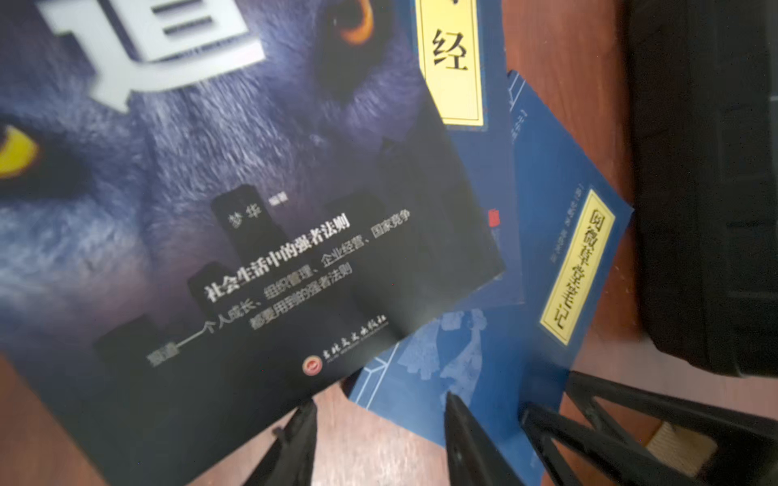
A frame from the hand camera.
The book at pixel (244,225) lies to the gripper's left.
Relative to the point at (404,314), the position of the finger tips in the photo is lower.
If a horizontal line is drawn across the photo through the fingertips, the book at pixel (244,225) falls above it.
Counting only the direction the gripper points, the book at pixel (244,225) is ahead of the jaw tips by 0.026 m.
